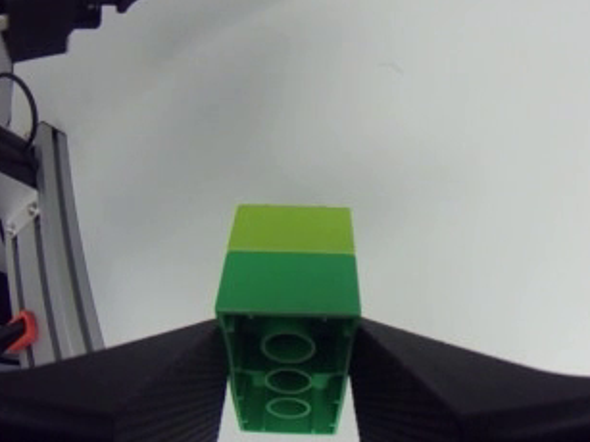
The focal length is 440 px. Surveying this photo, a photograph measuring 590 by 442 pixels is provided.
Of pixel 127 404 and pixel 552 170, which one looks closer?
pixel 127 404

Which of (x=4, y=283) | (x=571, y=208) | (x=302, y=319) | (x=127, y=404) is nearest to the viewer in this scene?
(x=127, y=404)

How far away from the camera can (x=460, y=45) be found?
29.5 cm

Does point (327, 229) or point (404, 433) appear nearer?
point (404, 433)

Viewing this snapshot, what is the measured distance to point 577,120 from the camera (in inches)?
9.67

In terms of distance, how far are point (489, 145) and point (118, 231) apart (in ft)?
1.01

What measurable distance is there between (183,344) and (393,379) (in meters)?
0.04

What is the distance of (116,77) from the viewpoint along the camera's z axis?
0.44 metres

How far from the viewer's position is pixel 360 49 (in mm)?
328

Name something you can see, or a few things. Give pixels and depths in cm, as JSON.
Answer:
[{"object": "light green brick", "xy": [289, 254], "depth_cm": 11.2}, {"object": "dark green brick", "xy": [287, 371], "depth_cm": 11.9}]

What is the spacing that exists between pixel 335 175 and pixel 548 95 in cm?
16.4

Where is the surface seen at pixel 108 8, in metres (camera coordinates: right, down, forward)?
(-0.255, -0.288, 0.508)

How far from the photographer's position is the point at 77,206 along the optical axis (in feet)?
1.32

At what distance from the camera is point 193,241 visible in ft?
1.09

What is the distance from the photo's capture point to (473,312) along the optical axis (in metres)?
0.24

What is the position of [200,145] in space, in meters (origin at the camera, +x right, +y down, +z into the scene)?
(-0.079, -0.064, 0.359)

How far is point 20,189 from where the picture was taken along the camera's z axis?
35.7 centimetres

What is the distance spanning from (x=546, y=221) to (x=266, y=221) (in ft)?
0.66
